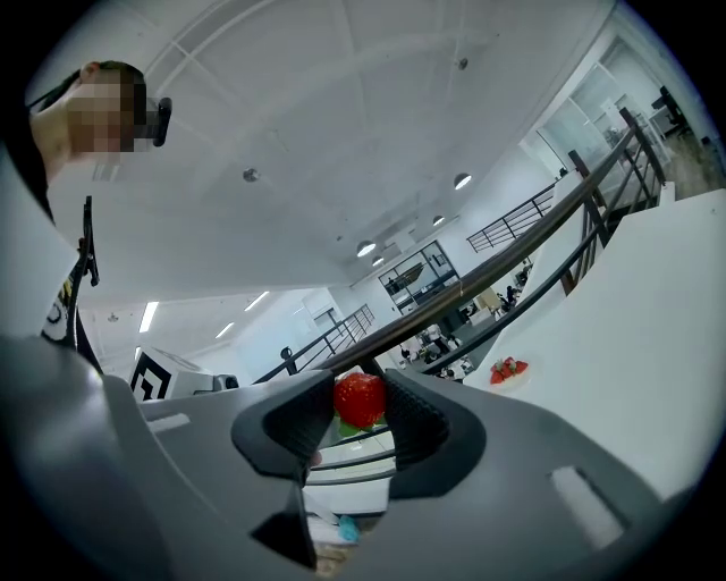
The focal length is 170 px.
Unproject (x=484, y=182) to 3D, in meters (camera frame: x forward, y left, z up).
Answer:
(4.582, -4.208, 3.600)

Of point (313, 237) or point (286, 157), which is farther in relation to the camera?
point (313, 237)

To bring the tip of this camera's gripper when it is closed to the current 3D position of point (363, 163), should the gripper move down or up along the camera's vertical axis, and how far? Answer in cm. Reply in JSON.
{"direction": "up", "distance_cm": 245.2}

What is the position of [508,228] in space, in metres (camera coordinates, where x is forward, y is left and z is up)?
(4.642, -5.022, 2.000)

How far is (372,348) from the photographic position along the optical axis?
0.621 meters

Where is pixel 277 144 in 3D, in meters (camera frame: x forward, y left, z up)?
(1.708, 1.106, 1.854)

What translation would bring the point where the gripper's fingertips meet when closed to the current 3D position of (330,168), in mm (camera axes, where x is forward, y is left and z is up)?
(2482, 540, 2101)

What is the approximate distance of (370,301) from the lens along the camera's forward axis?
26.840ft

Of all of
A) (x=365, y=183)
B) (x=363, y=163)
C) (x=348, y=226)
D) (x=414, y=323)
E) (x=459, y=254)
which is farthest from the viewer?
(x=459, y=254)

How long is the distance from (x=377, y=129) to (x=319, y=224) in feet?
7.087

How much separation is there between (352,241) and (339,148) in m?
2.741

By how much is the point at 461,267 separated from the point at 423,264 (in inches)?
73.09

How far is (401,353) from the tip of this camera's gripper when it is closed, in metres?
8.651

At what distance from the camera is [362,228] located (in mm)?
4761

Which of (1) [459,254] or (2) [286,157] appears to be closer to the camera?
(2) [286,157]

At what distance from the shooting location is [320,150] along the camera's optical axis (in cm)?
218.6

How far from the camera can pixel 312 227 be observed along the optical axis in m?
3.409

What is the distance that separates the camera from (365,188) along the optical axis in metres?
3.513

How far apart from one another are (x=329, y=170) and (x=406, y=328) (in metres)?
3.041

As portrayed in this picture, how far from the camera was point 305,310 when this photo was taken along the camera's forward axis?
5.812m

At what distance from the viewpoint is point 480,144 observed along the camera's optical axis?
3.437m

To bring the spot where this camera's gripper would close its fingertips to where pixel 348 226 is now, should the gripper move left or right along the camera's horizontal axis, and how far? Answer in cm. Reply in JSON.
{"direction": "left", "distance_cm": 34.1}

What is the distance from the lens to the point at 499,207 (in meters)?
4.690

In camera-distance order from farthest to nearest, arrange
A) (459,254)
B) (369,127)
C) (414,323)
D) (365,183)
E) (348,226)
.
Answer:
(459,254) → (348,226) → (365,183) → (369,127) → (414,323)

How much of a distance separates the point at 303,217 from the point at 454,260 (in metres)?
7.250

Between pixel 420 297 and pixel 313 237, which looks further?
pixel 420 297

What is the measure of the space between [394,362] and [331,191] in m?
7.703
